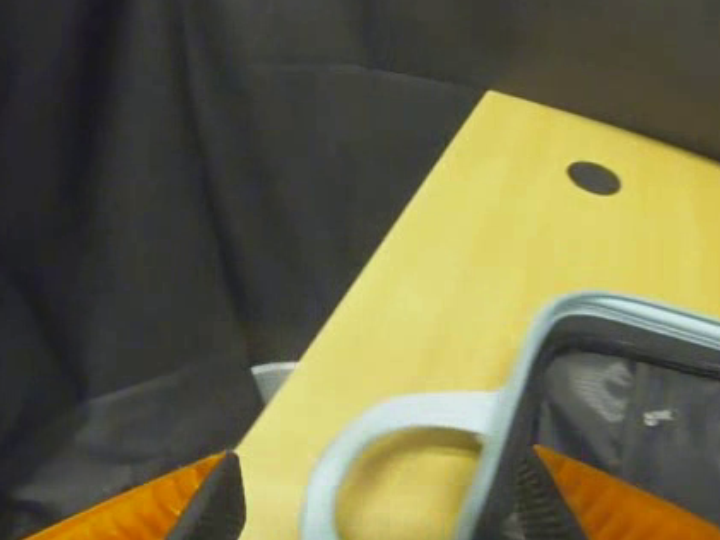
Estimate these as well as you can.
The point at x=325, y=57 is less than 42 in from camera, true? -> yes
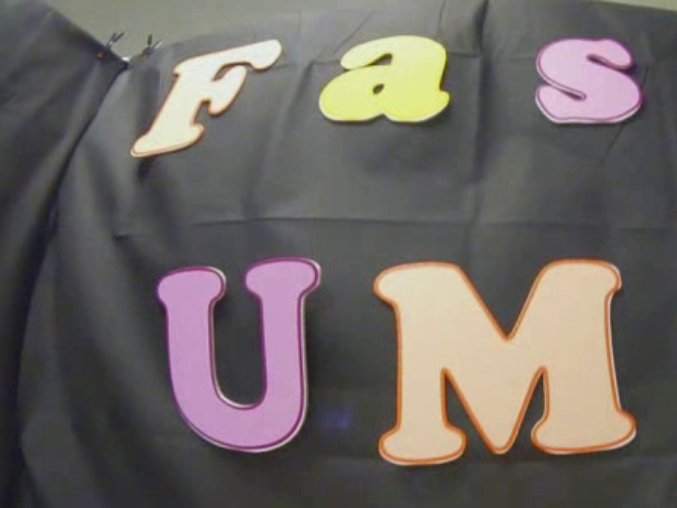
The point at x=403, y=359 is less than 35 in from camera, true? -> yes
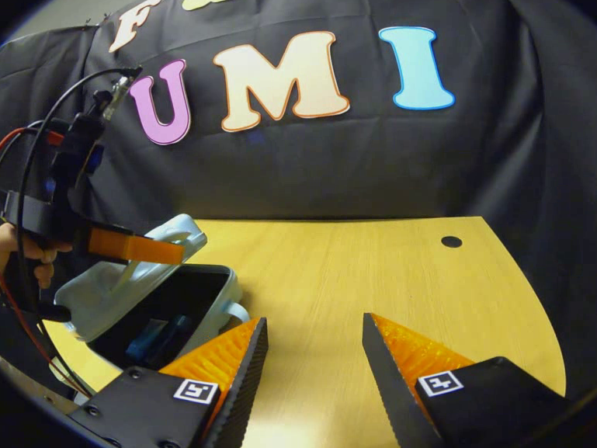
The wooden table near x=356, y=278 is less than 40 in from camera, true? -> yes
